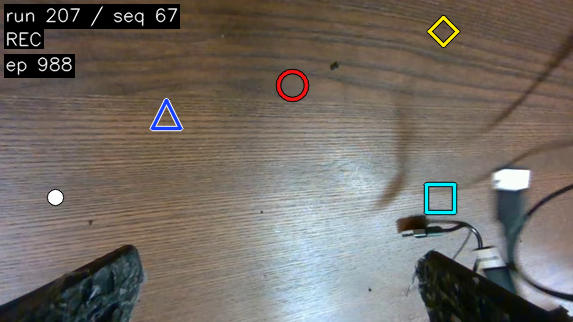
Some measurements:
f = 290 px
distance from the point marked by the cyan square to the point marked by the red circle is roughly 157 millimeters
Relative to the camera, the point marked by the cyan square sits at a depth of 225 millimeters.
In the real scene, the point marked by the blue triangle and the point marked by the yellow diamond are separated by 156 millimeters, point to point.
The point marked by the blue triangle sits 127 millimeters from the camera.
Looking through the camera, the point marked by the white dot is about 124 millimeters away.
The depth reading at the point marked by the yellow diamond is 164 millimeters.
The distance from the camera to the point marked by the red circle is 144 millimeters.
